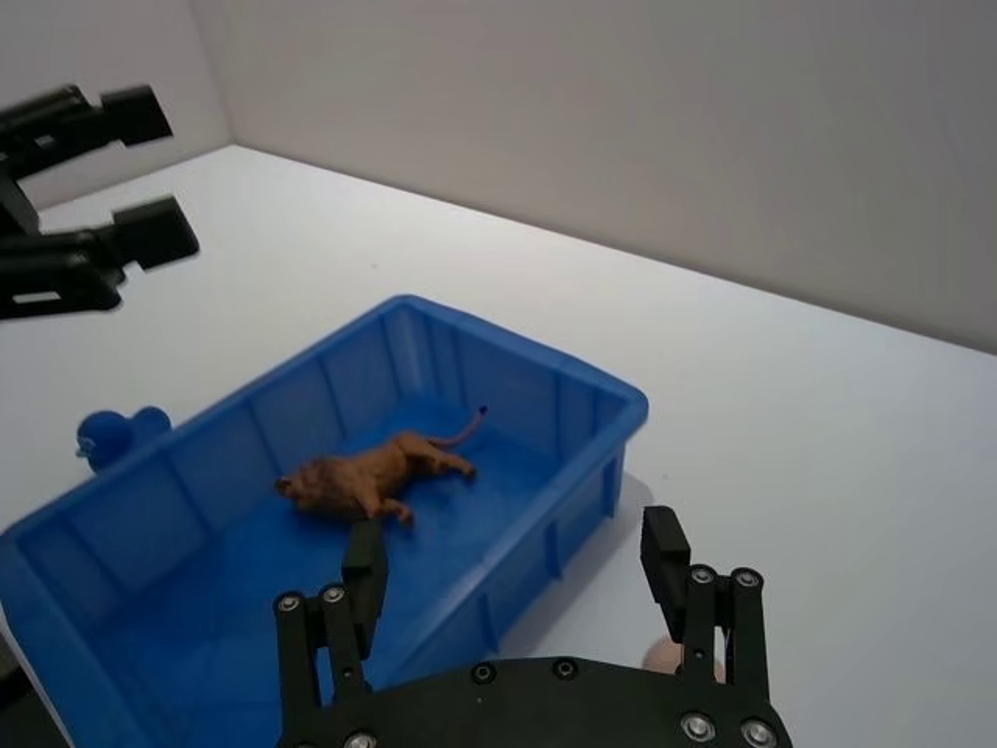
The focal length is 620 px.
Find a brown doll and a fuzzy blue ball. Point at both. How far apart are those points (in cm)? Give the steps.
Brown doll: pixel (376, 472), depth ≈ 32.5 cm
Fuzzy blue ball: pixel (117, 432), depth ≈ 35.8 cm
Offset in the image plane ≈ 16.0 cm
Depth offset = 35.8 − 32.5 = 3.3 cm
Distance = √(offset in the image plane² + depth offset²) = √(16.0² + 3.3²) = 16.3 cm
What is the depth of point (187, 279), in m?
0.573
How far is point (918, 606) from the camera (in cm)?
27.4
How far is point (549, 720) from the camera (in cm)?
10.2
